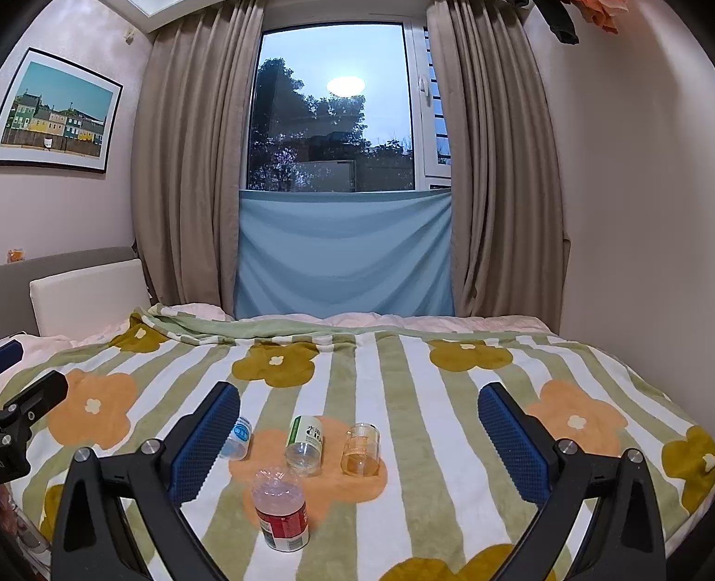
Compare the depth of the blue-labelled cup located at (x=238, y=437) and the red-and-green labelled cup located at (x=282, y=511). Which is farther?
The blue-labelled cup
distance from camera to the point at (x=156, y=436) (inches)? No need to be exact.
About 17in
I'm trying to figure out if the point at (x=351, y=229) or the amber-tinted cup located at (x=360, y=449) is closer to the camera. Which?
The amber-tinted cup located at (x=360, y=449)
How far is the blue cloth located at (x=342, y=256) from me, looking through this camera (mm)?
About 1339mm
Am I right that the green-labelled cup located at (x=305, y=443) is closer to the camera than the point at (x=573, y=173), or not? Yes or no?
Yes
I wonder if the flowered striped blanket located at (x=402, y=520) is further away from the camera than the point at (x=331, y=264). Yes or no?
No
